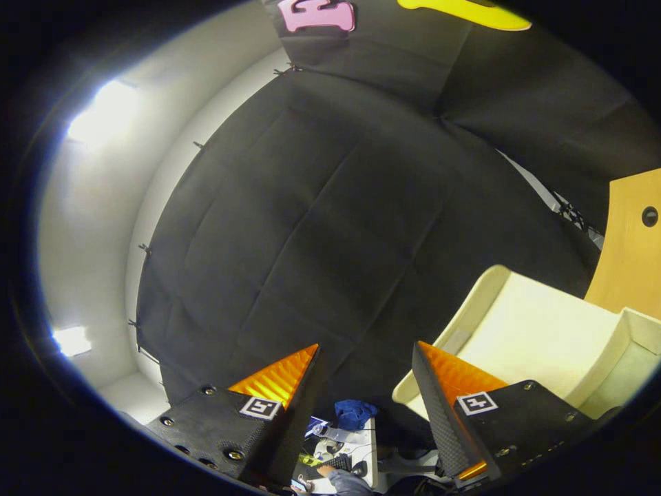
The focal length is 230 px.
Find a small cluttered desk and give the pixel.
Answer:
[361,448]

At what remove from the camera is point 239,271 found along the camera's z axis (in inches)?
30.17

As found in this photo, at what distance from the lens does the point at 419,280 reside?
0.66m

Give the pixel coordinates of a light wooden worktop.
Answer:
[643, 262]

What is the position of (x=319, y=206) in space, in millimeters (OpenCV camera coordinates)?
(-40, -156, 729)

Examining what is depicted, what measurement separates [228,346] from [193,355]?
256mm

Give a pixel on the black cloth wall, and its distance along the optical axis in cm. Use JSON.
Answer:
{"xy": [347, 227], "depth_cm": 70.8}

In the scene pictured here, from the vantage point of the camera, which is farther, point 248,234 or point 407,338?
point 248,234

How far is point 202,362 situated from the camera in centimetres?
77.8

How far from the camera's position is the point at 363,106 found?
0.71 metres

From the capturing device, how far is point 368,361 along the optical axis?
0.68 meters

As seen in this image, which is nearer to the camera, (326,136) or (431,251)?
(431,251)

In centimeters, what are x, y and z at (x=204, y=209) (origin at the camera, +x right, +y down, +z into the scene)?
(-51.9, -18.3, 81.1)

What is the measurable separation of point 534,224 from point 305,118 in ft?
3.23

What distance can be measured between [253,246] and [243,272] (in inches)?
4.41

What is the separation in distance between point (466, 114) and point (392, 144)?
294mm

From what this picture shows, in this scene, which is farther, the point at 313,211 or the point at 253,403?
the point at 313,211

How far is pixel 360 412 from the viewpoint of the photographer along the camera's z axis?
0.67 m

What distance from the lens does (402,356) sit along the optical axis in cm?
65.6

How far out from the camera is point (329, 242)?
0.72 metres
